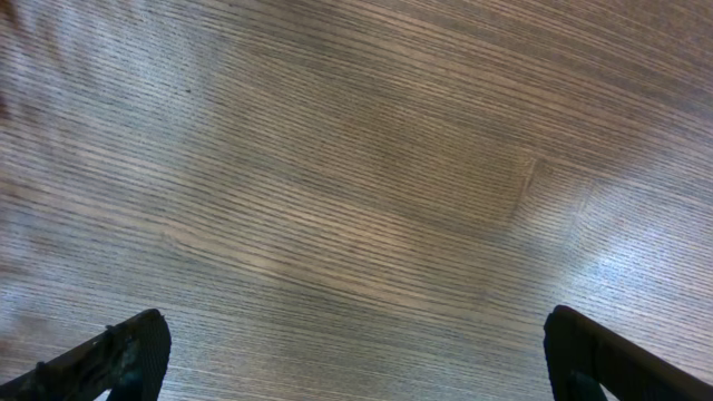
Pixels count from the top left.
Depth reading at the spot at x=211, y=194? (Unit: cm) 17.1 cm.
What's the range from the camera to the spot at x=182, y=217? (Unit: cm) 17.0 cm.
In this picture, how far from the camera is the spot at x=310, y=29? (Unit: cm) 16.7 cm.
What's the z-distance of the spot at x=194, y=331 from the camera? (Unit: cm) 17.8 cm.
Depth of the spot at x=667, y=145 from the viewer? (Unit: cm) 19.8 cm.
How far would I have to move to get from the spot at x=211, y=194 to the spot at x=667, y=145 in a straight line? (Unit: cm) 24.4 cm.
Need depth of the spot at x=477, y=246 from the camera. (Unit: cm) 19.1 cm.
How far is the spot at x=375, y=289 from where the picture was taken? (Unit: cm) 18.7 cm.
